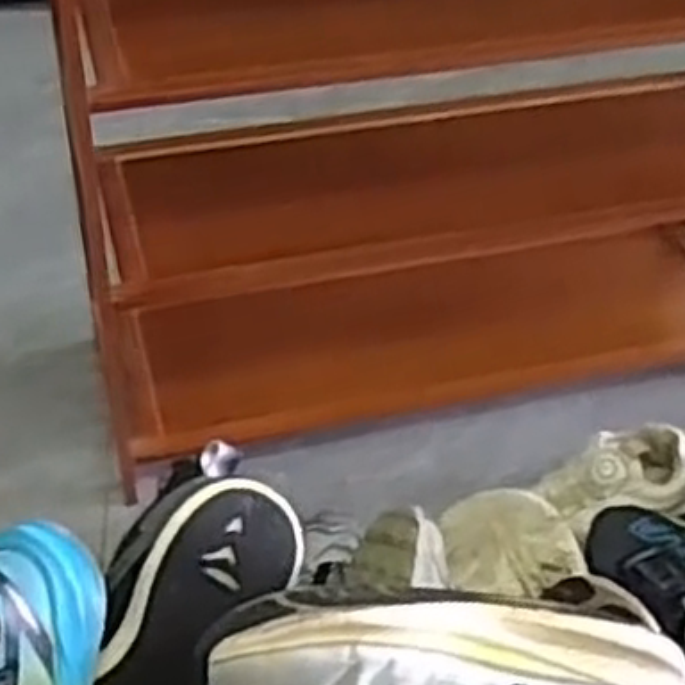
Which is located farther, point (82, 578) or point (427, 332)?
point (427, 332)

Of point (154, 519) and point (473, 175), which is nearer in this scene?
point (154, 519)

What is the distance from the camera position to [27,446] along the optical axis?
3.661 ft

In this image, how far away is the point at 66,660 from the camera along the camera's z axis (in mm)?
790

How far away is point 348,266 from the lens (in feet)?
4.041

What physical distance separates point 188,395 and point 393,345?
0.700 ft

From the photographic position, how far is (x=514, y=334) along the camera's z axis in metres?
1.256

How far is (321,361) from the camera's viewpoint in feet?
4.079

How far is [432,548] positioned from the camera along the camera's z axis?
0.865m

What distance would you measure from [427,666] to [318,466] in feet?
1.463

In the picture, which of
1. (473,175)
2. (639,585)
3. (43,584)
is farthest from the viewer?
(473,175)

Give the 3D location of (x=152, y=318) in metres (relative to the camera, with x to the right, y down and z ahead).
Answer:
(-0.180, -0.023, 1.177)

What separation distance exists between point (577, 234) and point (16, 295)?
1.883 ft

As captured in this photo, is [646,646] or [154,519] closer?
[646,646]

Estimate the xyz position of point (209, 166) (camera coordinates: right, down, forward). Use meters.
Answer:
(-0.127, -0.169, 1.183)

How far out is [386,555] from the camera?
86.8cm

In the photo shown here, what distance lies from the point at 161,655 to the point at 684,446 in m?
0.478

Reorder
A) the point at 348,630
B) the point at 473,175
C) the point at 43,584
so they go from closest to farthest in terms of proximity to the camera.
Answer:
the point at 348,630 < the point at 43,584 < the point at 473,175

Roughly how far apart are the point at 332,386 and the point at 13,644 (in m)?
0.536

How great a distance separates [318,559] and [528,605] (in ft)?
0.968

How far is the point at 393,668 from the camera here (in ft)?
2.211

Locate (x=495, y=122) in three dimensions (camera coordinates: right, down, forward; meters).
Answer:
(0.150, -0.217, 1.205)

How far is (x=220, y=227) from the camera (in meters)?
1.202
